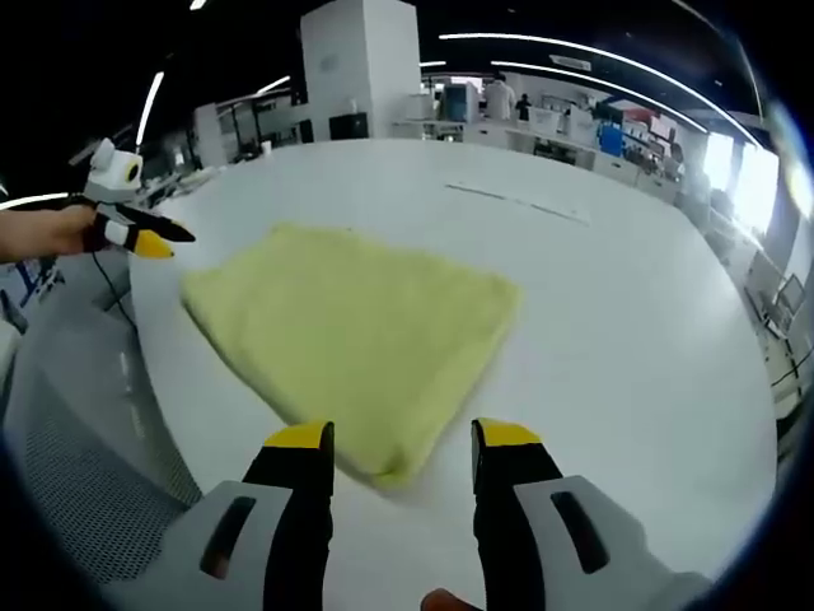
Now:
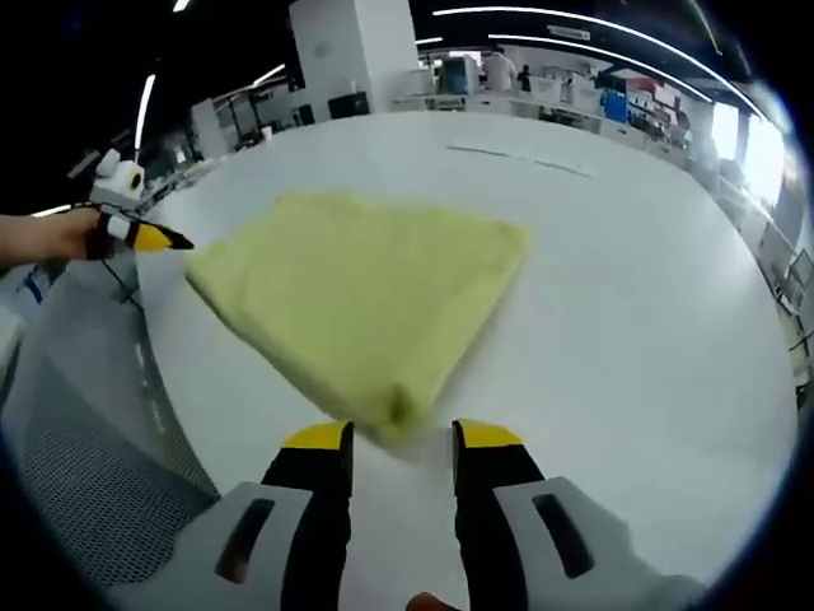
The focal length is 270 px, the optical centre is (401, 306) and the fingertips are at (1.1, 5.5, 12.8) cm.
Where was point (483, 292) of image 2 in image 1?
[475, 351]
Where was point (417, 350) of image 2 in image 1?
[409, 407]
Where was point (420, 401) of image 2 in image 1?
[414, 457]
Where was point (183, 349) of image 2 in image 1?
[181, 379]
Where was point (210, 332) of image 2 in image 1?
[207, 366]
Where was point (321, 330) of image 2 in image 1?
[315, 378]
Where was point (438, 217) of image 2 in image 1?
[433, 266]
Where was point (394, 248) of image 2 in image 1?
[385, 297]
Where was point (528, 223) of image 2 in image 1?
[521, 274]
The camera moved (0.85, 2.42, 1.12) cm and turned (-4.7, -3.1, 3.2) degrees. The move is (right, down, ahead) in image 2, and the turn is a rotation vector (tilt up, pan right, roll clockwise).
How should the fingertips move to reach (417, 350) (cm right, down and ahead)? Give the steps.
In image 1: (409, 407)
Lens distortion: too large to triangulate
Estimated depth: about 16.3 cm
Right of the camera = (x - centre x) * depth / focal length = (417 - 401) * 16.3 / 270 = 1.0 cm
Down from the camera = (y - centre y) * depth / focal length = (350 - 306) * 16.3 / 270 = 2.7 cm
From the fingertips = (right, down, depth) - fingertips = (1.0, 2.7, 16.3) - (1.1, 5.5, 12.8) = (-0.1, -2.8, 3.5) cm
If I closed now, would that point be between the fingertips? no
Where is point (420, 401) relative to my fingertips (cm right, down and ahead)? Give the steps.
In image 1: (414, 457)
Lens distortion: too large to triangulate
Estimated depth: about 13.9 cm
Right of the camera: about 1.0 cm
Down from the camera: about 5.1 cm
From the fingertips = (right, down, depth) - fingertips = (1.0, 5.1, 13.9) - (1.1, 5.5, 12.8) = (-0.1, -0.4, 1.1) cm
If I closed now, would that point be between the fingertips? maybe
